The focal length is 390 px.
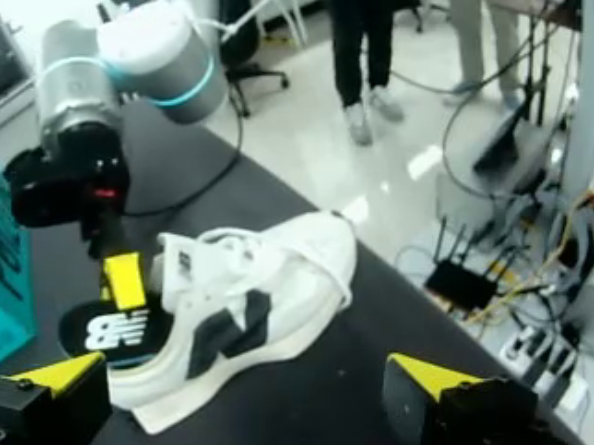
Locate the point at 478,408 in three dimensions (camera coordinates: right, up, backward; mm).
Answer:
(40, -40, -71)

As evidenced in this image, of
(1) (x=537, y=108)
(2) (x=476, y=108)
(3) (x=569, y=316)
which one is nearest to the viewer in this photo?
(3) (x=569, y=316)

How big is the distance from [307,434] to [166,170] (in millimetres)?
493

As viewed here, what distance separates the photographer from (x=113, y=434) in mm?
316

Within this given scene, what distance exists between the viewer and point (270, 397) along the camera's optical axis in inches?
12.78

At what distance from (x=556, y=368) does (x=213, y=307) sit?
91.8 centimetres

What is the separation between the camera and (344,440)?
0.284 m

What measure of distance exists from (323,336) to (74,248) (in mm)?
424

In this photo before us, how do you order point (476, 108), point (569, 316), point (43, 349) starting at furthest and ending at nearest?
point (476, 108) → point (569, 316) → point (43, 349)

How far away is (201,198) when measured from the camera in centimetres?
55.5

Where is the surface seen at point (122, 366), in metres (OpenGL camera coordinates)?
(-0.133, -0.114, -0.268)

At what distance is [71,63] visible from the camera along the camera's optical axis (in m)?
0.344

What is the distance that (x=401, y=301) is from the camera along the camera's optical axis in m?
0.367

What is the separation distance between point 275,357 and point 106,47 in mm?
373

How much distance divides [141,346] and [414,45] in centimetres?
281.0

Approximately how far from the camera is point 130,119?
858 millimetres

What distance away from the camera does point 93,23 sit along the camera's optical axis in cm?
247.5

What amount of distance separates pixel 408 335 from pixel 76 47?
0.464m

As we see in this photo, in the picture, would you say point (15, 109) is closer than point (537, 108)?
No

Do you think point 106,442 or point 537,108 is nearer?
point 106,442

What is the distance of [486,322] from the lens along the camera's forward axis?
0.947 meters

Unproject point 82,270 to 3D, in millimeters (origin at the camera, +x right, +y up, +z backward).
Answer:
(-310, -73, -503)

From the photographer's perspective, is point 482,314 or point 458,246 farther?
point 458,246
